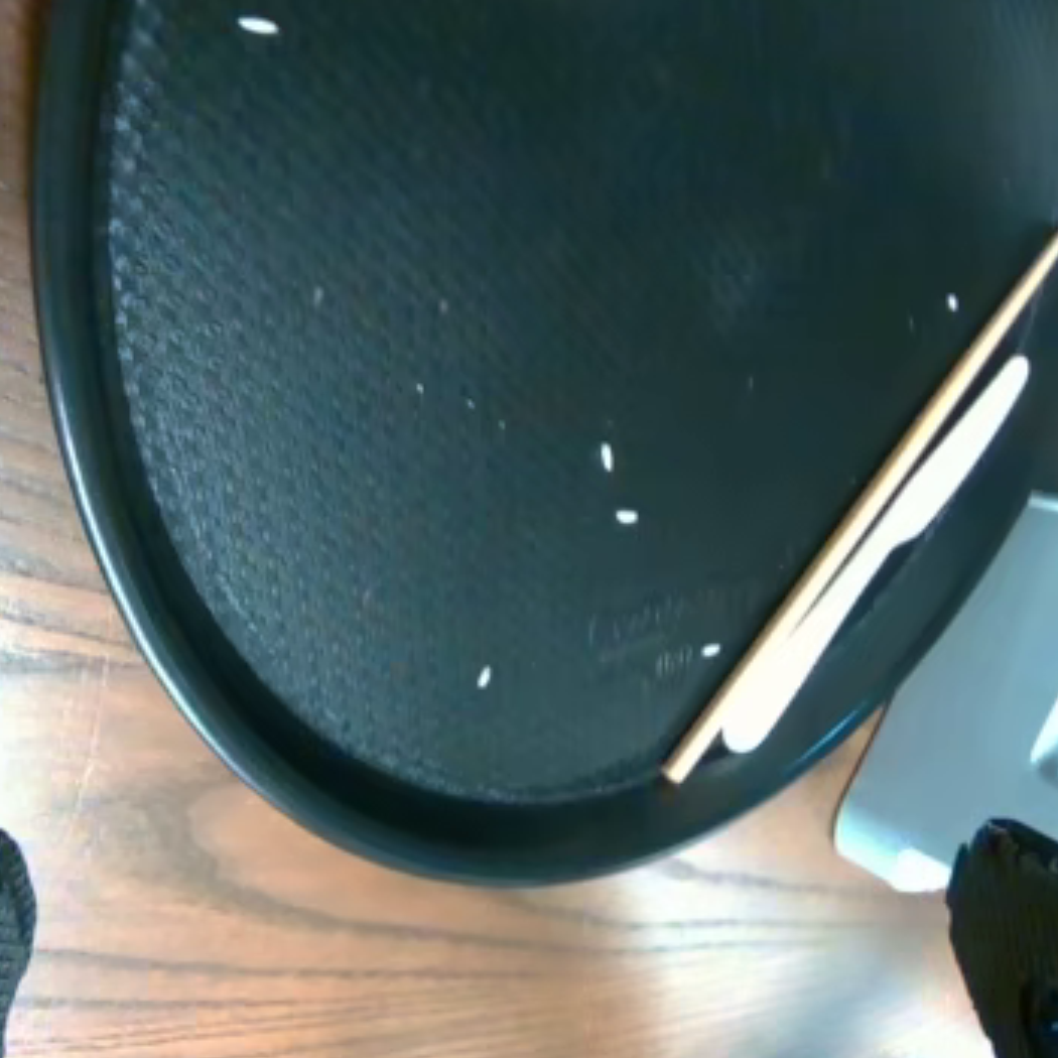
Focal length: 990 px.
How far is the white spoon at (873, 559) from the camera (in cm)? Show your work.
Physical span ≈ 17.6 cm
Opposite edges: (730, 745), (1027, 360)
Span in the image = √((1027 − 730)² + (745 − 360)²) = 486 px
Depth = focal length × physical span ÷ span in the image = 990 × 17.6 ÷ 486 = 35.9 cm
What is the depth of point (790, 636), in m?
0.337
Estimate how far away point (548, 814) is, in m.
0.296
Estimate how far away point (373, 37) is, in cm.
18.7
